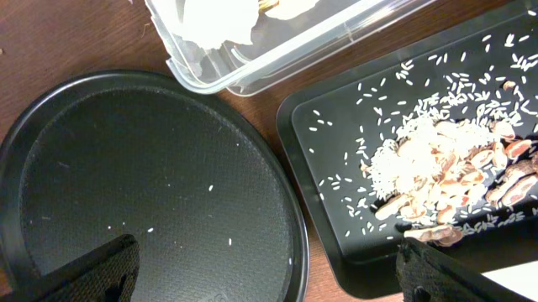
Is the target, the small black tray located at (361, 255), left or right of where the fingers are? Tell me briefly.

Right, that's it.

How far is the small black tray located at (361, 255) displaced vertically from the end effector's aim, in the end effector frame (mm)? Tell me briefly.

132 millimetres down relative to the gripper axis.

